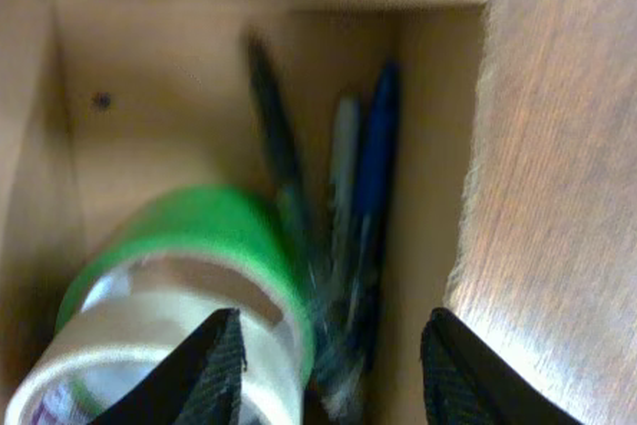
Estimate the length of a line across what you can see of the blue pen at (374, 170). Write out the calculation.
True span ≈ 12.3 cm
Edge pixels: (356, 342), (385, 67)
Apparent span = sqrt((385 - 356)^2 + (342 - 67)^2) = 277 px
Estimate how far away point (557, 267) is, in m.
0.217
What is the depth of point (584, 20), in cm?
18.3
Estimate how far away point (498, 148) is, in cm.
19.8
